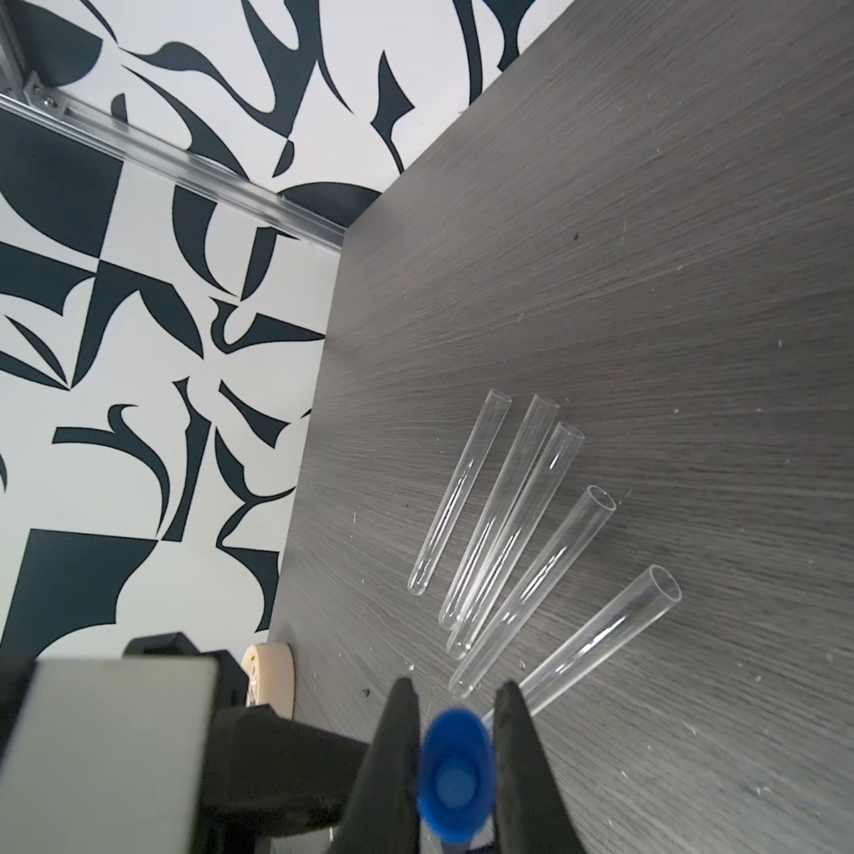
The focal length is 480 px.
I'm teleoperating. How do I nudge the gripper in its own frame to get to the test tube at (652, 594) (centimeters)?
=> 7.1 cm right; 5.5 cm down; 8.5 cm forward
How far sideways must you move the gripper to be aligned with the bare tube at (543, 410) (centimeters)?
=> 3.6 cm right
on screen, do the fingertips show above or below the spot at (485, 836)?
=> Above
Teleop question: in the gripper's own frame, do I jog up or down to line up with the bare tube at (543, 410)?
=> Down
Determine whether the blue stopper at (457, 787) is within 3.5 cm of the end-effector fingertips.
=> Yes
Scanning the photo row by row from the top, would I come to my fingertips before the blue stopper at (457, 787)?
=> Yes
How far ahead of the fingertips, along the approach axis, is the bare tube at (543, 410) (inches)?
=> ~7.0 in
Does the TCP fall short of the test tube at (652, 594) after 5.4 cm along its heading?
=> Yes
